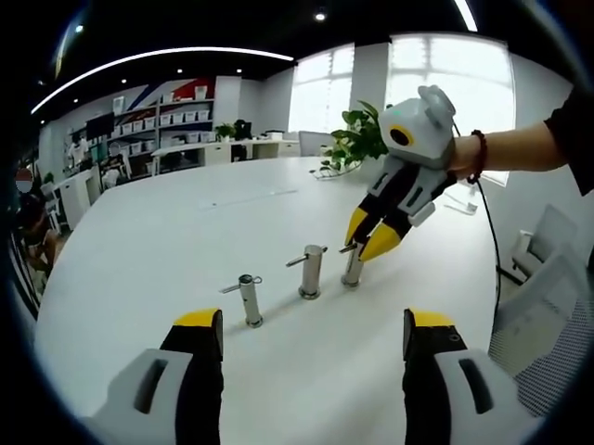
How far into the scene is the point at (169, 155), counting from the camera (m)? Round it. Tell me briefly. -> Looks like 2.85 metres.
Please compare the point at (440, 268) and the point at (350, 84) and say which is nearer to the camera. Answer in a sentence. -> Pretty sure it's the point at (440, 268).
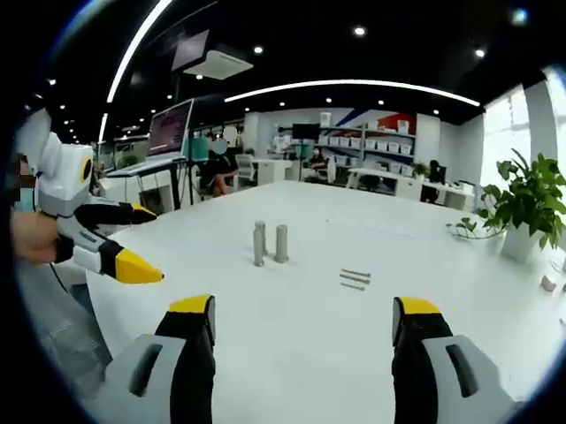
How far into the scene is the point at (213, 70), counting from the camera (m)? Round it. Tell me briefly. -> Looks like 2.39 metres.
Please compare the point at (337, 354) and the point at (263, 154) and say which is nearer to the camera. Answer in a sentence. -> Pretty sure it's the point at (337, 354).
